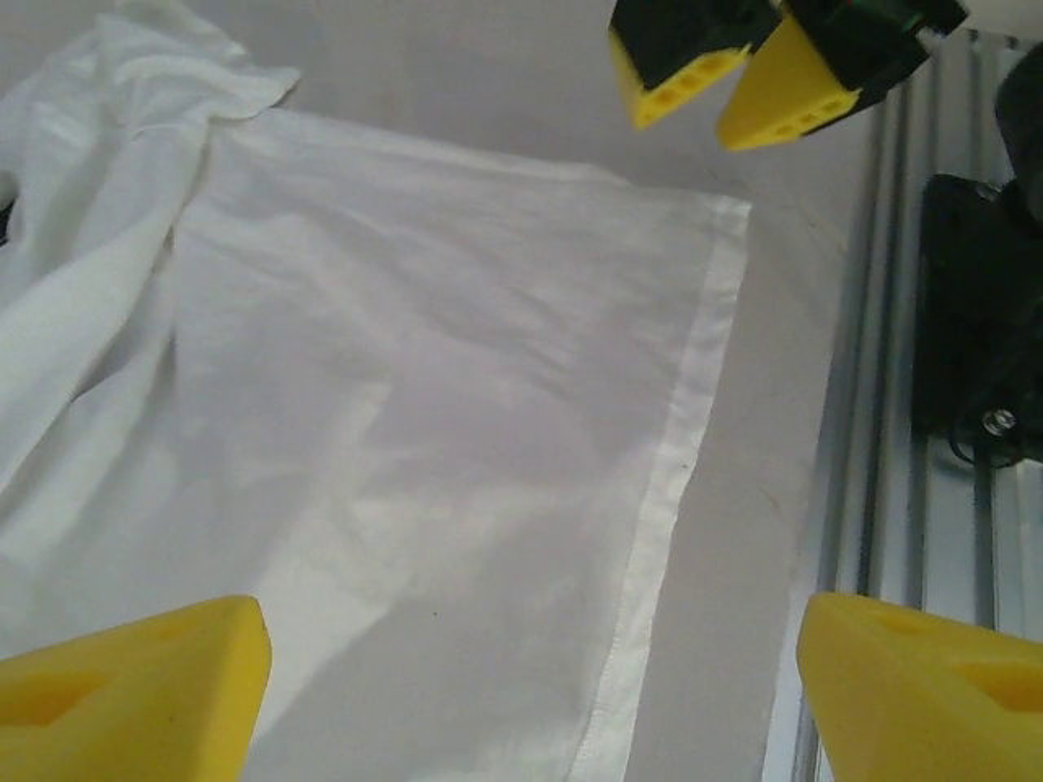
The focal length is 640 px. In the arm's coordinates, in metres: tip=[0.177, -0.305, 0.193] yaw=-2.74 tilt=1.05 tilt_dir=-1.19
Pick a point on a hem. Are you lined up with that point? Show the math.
Hem: at (677, 473)
Going straight down, the gripper lands at: (522, 750)
Error right in the image ≈ 0.072 m
Error up in the image ≈ 0.113 m
Image right, in the arm's axes = (cos(yaw), sin(yaw)) = (cos(-2.74), sin(-2.74)) = (-0.920, -0.391)
Image up, in the arm's axes = (-sin(yaw), cos(yaw)) = (0.391, -0.920)
Move = error right × image right + error up × image up = 0.072 × (-0.920, -0.391) + 0.113 × (0.391, -0.920) = (-0.022, -0.132) m
Target = tip + move = (0.177, -0.305) + (-0.022, -0.132) = (0.155, -0.437) m
Length of the move = √((-0.022)² + (-0.132)²) = 0.134 m
Lined up (within 0.02 m)? 0.134 ≥ 0.02, so no
